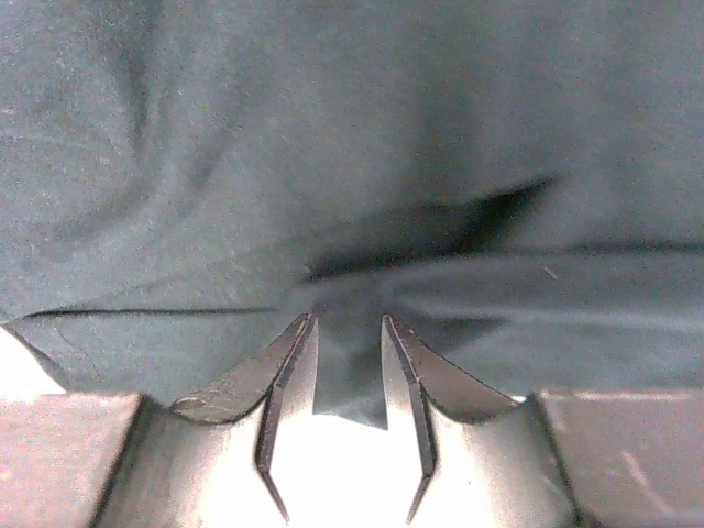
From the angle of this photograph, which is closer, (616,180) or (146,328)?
(616,180)

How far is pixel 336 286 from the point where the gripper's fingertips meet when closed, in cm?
2.8

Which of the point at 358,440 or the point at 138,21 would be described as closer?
the point at 138,21

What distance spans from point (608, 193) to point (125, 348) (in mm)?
240

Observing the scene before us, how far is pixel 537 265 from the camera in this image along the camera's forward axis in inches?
5.91

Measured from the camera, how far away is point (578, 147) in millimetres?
122

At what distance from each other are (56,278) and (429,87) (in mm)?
197

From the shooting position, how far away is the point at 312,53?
12.3cm

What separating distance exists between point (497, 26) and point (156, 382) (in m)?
0.250

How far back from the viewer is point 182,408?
69 millimetres

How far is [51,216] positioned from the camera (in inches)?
7.22

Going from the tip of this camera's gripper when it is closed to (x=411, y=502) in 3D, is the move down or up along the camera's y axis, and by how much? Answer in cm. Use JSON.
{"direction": "down", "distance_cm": 3.7}

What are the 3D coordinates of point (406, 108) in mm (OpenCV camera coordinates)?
(17, -45, 127)

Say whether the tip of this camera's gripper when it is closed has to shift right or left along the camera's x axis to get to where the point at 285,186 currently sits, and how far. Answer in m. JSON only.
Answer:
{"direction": "left", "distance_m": 0.022}

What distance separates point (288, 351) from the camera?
0.128 metres

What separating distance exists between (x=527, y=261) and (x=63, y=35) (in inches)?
6.56

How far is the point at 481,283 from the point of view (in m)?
0.158

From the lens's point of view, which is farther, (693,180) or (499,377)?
(499,377)

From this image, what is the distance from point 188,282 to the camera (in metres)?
0.195

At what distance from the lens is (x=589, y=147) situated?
0.122m

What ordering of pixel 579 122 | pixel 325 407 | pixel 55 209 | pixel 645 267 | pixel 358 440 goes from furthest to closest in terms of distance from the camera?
pixel 358 440 → pixel 325 407 → pixel 55 209 → pixel 645 267 → pixel 579 122

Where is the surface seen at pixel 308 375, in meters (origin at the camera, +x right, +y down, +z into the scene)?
(-0.013, 0.037, 0.143)

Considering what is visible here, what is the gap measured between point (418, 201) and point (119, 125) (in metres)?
0.107

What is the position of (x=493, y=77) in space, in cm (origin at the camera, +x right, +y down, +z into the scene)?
(3.9, -5.0, 11.6)

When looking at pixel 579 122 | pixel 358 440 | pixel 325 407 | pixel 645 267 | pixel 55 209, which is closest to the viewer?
pixel 579 122

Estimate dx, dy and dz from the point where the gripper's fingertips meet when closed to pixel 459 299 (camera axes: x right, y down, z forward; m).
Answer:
(0.042, -0.007, 0.014)

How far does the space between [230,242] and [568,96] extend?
0.128 metres
